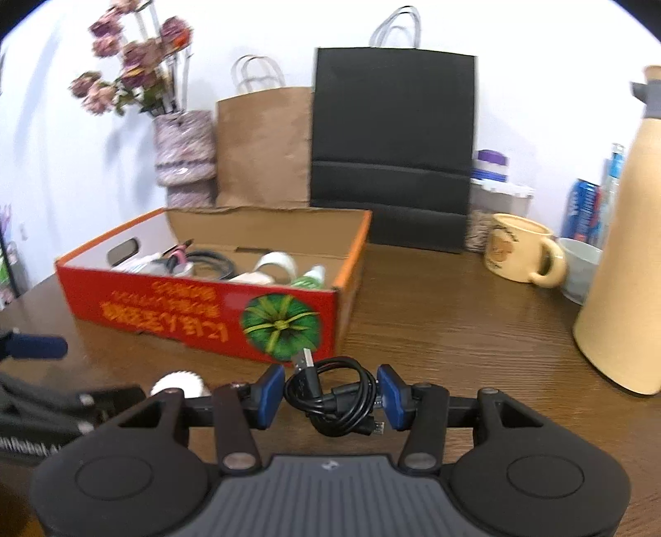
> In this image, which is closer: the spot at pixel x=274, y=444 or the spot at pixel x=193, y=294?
Going with the spot at pixel x=274, y=444.
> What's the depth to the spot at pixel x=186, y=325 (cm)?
Looks like 22.8 cm.
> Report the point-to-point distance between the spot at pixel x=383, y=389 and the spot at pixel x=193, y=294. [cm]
15.6 cm
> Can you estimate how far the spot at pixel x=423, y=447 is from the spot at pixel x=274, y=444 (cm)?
roughly 13.2 cm
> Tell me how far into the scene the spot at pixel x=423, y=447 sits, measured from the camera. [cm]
About 6.1 cm from the camera.
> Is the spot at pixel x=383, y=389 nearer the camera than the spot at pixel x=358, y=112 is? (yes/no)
Yes.
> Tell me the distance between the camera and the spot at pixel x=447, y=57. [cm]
The depth is 32.5 cm.
